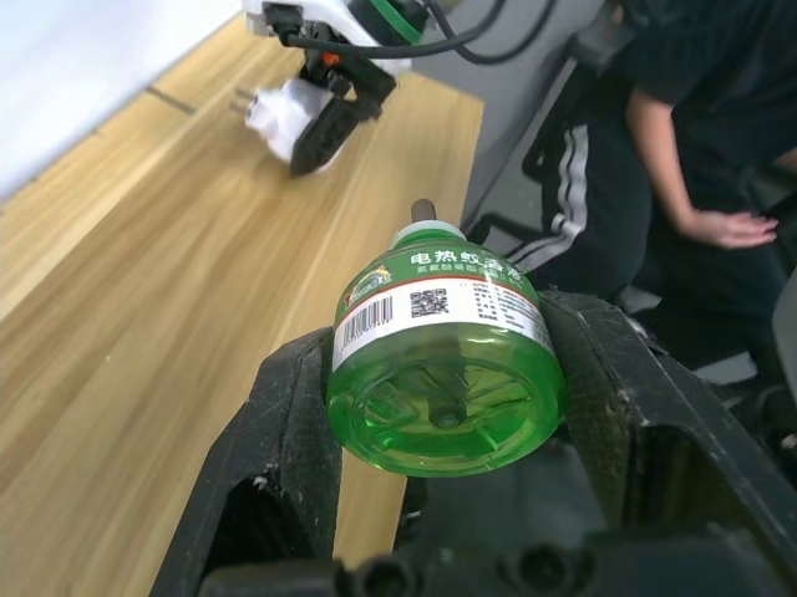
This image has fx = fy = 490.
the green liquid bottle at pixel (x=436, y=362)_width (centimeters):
4
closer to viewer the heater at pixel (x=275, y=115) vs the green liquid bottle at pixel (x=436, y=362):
green liquid bottle
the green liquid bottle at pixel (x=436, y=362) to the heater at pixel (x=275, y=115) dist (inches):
11
